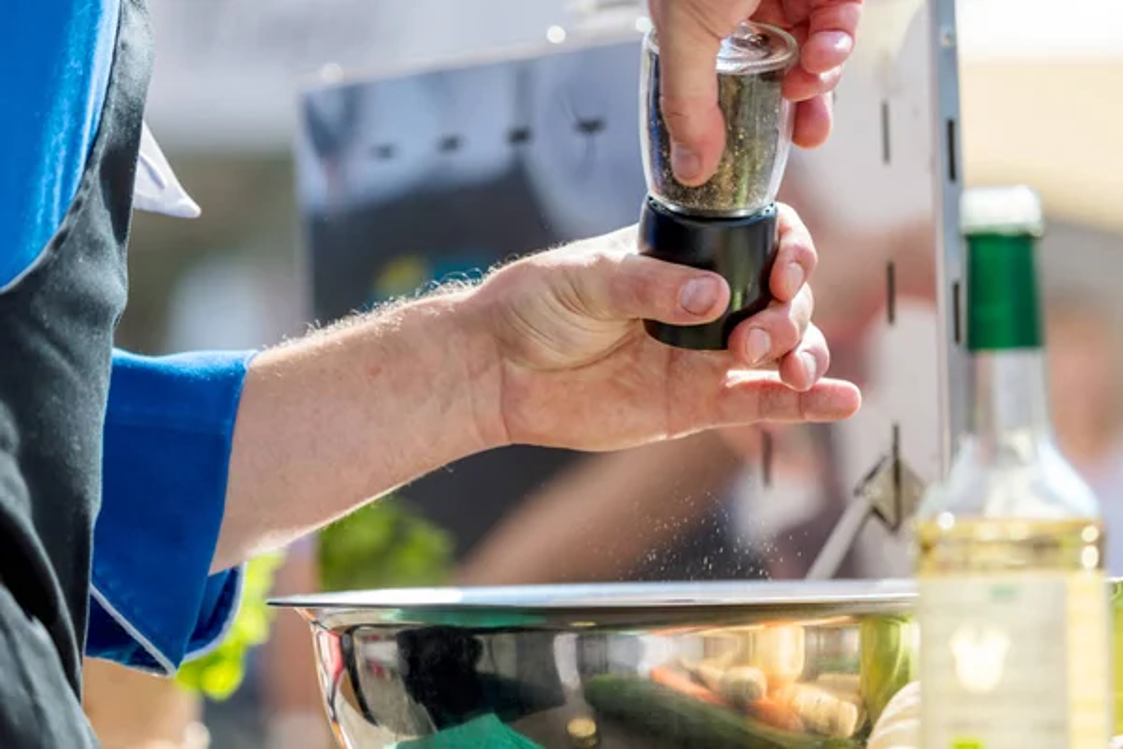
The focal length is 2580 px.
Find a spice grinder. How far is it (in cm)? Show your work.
Pixel: (736, 184)
Endpoints: (699, 349), (743, 23)
Apparent size = sqrt((743 - 699)**2 + (349 - 23)**2) = 329 px
Actual size ~ 13.5 cm
Distance from the camera = focal length * actual size / apparent size = 2580 * 13.5 / 329 = 105.9 cm
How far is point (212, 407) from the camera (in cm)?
125.1
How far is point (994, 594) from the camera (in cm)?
78.8
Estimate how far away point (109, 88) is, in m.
1.041
